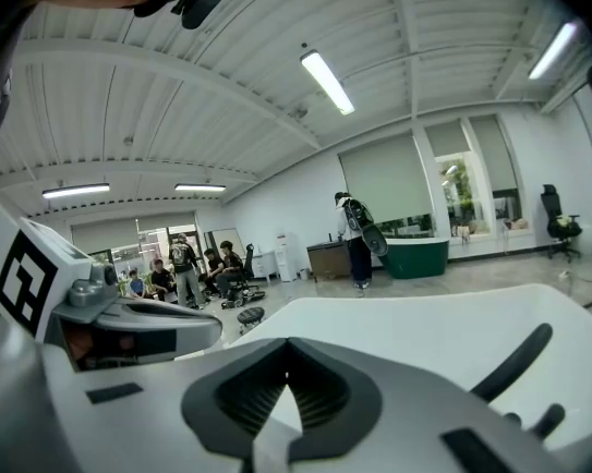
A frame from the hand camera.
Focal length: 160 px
The estimated depth of the point at (340, 120) from the camera is 2.63m.
The nearer to the camera, of the point at (170, 273) and the point at (360, 270), is the point at (360, 270).
As far as I can tell, the point at (170, 280) is 3.43m from the camera.
Relative to the camera, the point at (361, 302) sits at a depth of 0.83m.
The depth of the point at (425, 165) is 2.49m.
The point at (170, 273) lies at a distance from the point at (340, 120) of about 5.09m.
